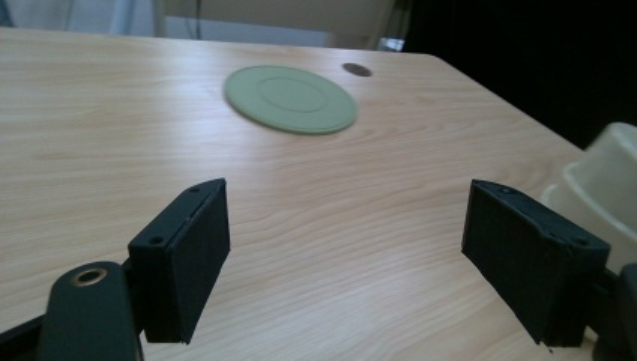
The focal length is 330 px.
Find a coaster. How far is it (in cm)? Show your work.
Position in the image: (284, 97)
Edge pixels: (225, 83), (356, 116)
Span in pixels = sqrt((356 - 225)**2 + (116 - 83)**2) = 135 px
Actual span ~ 15.6 cm
Distance from the camera = focal length * actual span / span in pixels = 330 * 15.6 / 135 = 38.1 cm
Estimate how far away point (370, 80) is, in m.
0.492
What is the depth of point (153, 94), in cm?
33.2
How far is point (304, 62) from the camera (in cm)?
48.7
